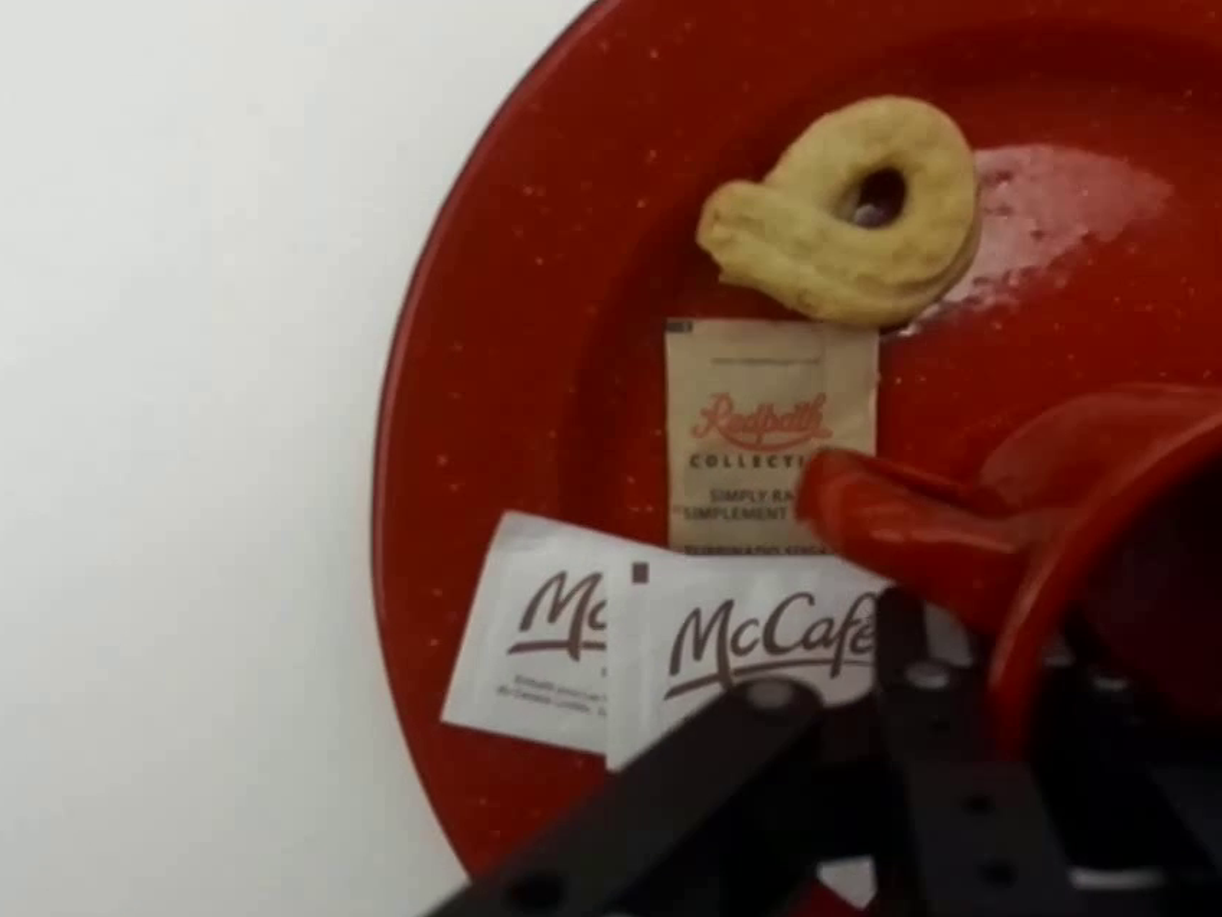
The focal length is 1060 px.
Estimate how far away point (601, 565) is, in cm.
21.0
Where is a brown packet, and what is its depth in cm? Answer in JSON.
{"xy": [774, 379], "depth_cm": 21.5}
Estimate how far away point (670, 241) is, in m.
0.208
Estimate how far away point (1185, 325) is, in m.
0.218
